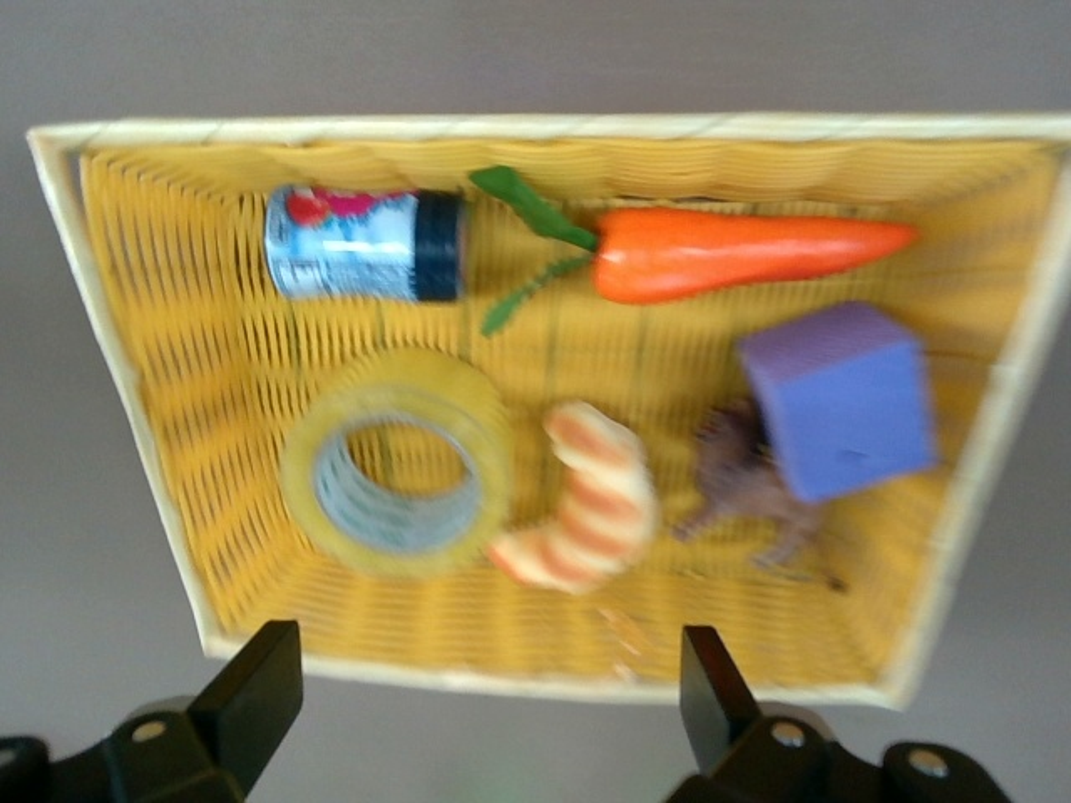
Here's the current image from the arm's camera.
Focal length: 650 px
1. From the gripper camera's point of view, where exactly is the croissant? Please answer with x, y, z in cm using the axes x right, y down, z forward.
(2.3, 5.1, 33.5)
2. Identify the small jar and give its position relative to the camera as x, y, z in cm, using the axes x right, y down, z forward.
(-7.2, -6.3, 26.0)
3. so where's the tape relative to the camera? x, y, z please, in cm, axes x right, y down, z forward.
(-8.0, 3.2, 36.7)
